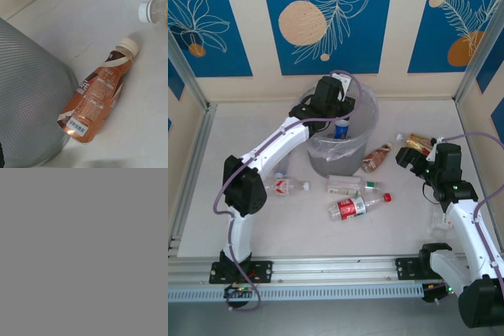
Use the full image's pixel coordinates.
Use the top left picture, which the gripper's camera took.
1. Give me the depth of the brown bottle located at (92, 102).
A: 27.2 cm
B: 46.4 cm
A
2. Is the gripper's aim off the brown bottle located at (92, 102) by no more than 3 cm?
A: Yes
B: No
B
